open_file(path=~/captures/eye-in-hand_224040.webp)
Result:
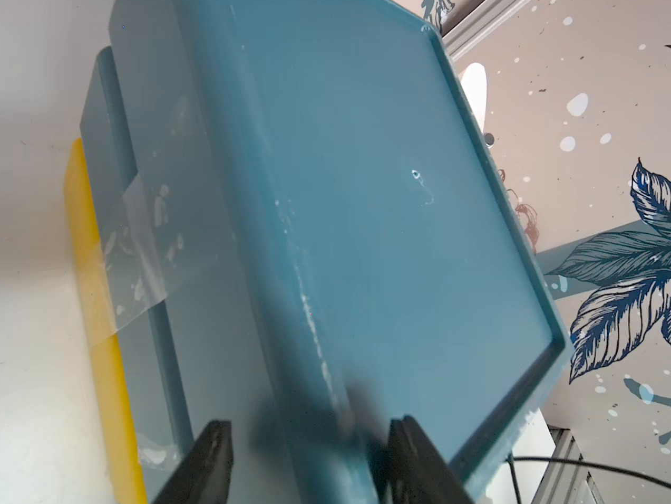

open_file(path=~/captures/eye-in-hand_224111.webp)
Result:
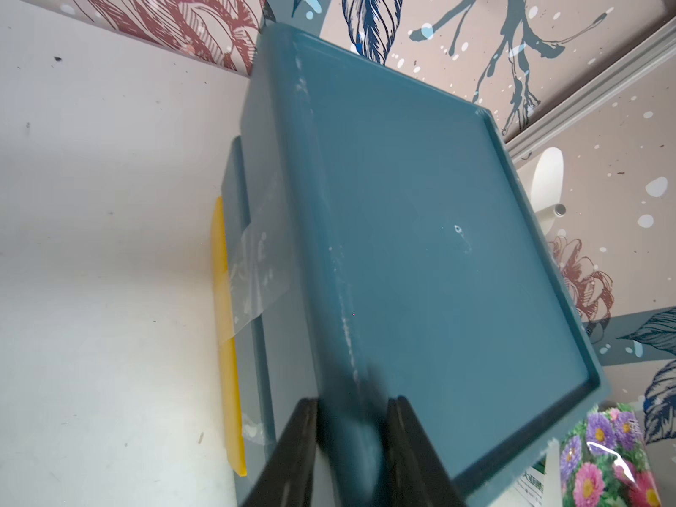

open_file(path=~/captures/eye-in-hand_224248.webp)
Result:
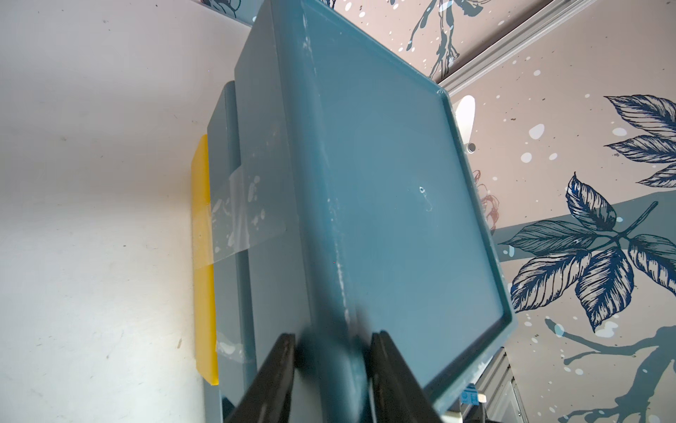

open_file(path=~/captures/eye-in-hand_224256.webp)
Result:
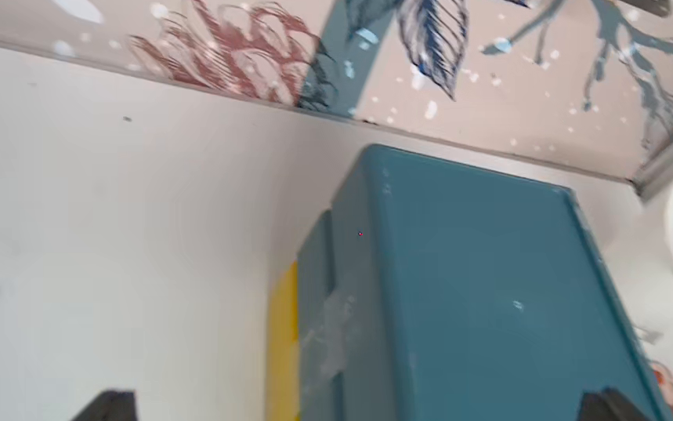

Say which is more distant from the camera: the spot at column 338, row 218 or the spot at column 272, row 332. The spot at column 272, row 332, by depth.
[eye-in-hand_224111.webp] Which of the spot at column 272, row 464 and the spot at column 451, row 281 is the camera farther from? The spot at column 451, row 281 is the more distant one.
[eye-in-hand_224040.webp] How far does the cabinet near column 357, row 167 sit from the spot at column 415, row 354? ~66 millimeters
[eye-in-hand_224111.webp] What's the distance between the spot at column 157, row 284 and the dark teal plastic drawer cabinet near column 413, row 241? Close to 253 millimeters.
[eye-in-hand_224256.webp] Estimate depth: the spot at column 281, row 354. About 470 millimeters from the camera.
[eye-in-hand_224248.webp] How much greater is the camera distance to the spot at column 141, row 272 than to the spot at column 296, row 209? Just about 136 millimeters.
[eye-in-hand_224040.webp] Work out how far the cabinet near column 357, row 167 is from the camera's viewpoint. About 135 millimeters from the camera.
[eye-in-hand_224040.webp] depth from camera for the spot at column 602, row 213 I'd estimate 642 millimeters.
